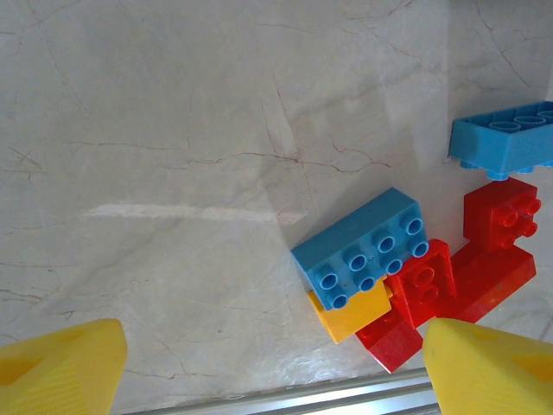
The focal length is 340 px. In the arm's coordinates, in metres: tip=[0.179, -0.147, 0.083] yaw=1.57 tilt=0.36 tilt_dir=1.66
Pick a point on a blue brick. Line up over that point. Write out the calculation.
Blue brick: at (367, 250)
Going straight down, the gripper lands at: (218, 227)
Gap right in the picture ≈ 0.066 m
Gap up in the picture ≈ -0.015 m
Picture right, in the arm's axes = (cos(yaw), sin(yaw)) = (cos(1.57), sin(1.57)) = (0.001, 1.000)
Picture up, in the arm's axes = (-sin(yaw), cos(yaw)) = (-1.000, 0.001)
Move = gap right * picture right + gap up * picture up = 0.066 * (0.001, 1.000) + (-0.015) * (-1.000, 0.001) = (0.015, 0.066) m
Goal = tip + move = (0.179, -0.147) + (0.015, 0.066) = (0.194, -0.081) m
Length of the move = sqrt(0.015^2 + 0.066^2) = 0.068 m
Already lined up (within 0.02 m)? 0.068 >= 0.02, so no
